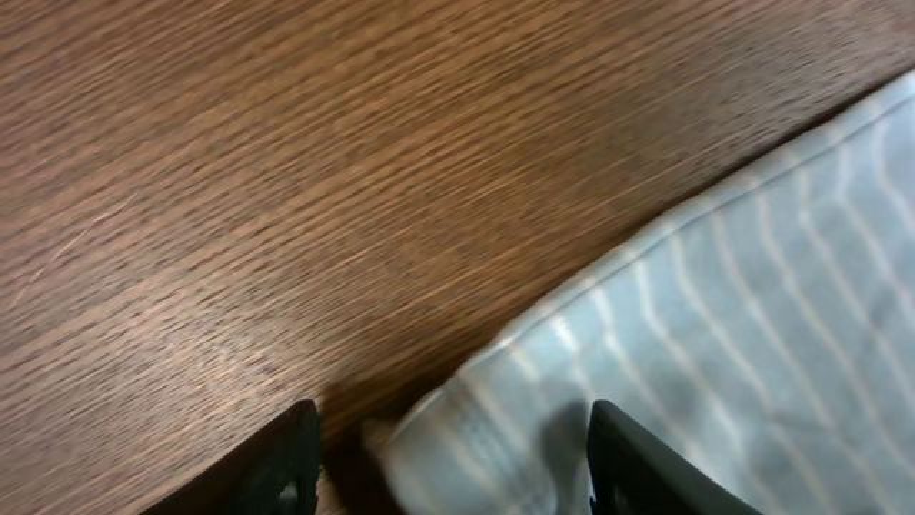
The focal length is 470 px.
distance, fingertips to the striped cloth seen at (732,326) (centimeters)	6.6
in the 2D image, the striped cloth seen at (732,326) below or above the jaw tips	above
